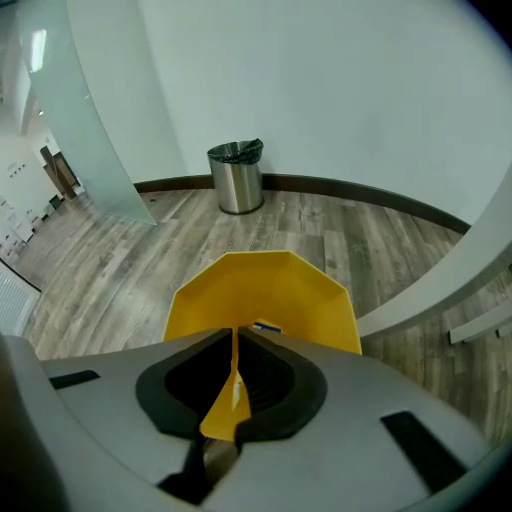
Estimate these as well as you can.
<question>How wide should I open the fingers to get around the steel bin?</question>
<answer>21.8 cm</answer>
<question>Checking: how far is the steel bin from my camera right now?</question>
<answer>59.5 cm</answer>
